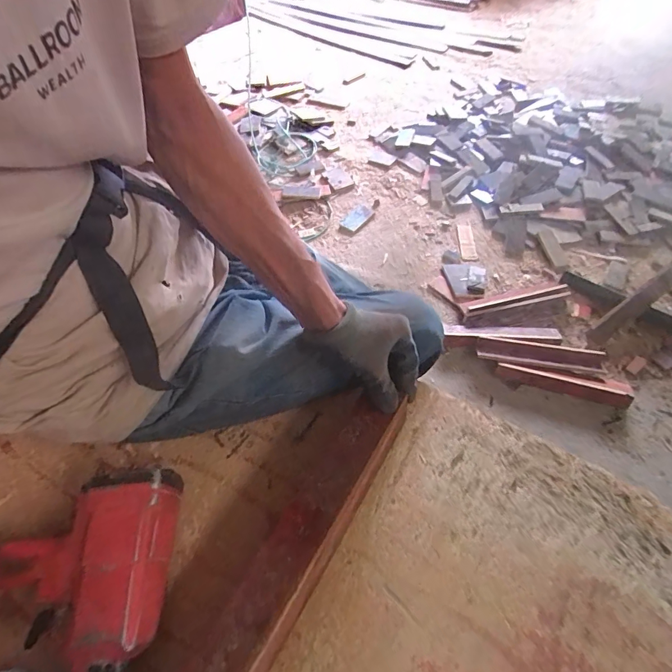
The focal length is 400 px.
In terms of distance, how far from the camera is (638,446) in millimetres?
1199

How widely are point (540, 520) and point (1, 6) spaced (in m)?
0.58

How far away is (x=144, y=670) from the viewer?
0.37 meters

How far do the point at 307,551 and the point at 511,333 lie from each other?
1248 millimetres

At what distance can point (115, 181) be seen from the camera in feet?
1.25

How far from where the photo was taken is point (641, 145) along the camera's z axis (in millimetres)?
2152

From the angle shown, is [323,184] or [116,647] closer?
[116,647]

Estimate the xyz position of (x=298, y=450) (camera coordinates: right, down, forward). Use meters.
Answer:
(-0.046, 0.140, 0.490)

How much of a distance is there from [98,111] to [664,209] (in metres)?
2.48

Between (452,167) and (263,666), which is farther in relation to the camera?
(452,167)

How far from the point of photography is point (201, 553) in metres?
0.43

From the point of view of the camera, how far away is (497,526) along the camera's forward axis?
1.445 ft

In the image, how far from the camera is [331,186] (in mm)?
1993

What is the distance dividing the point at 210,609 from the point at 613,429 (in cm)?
125.3

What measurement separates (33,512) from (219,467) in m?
0.21

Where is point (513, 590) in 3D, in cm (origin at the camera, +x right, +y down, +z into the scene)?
(17.7, 25.3, 40.4)

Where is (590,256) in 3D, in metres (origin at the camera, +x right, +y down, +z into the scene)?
(1.085, -0.339, 1.725)

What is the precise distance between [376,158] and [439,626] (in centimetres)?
214.5

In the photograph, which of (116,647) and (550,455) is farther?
(550,455)

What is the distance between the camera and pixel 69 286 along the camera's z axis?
0.34 metres

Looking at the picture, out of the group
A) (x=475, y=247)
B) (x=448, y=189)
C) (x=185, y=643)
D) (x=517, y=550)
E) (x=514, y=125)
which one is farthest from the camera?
(x=514, y=125)

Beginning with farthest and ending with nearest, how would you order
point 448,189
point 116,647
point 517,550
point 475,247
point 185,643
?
point 448,189 → point 475,247 → point 517,550 → point 185,643 → point 116,647

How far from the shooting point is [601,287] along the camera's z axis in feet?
5.13
